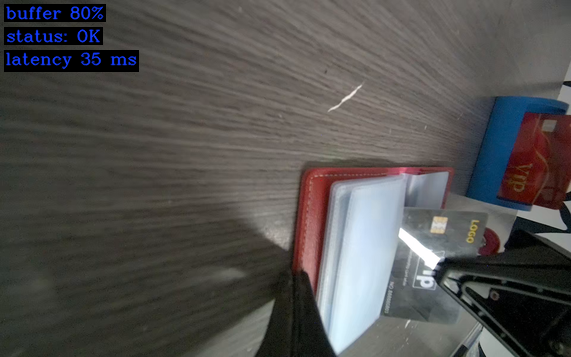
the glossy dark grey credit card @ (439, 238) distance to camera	12 cm
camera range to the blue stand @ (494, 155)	21 cm
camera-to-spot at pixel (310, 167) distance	9 cm
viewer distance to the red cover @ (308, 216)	9 cm
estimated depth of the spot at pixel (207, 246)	7 cm
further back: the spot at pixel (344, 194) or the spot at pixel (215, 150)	the spot at pixel (344, 194)
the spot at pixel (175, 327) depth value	7 cm
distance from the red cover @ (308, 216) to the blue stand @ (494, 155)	24 cm
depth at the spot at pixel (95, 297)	5 cm
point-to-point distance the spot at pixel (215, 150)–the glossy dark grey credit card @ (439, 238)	14 cm
